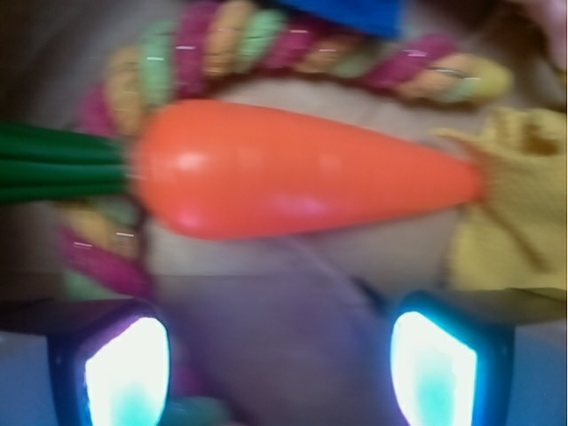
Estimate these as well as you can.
Can you tell how far point [470, 126] is from the camera?
A. 16 cm B. 31 cm C. 8 cm
-> C
Point [537, 100] — depth?
A. 4 cm B. 8 cm
-> B
Check: point [476, 60] nearer than 3.4 cm to camera?
A. No B. Yes
-> A
Is distance camera to point [406, 233] smaller than 4 cm?
A. No B. Yes
-> A
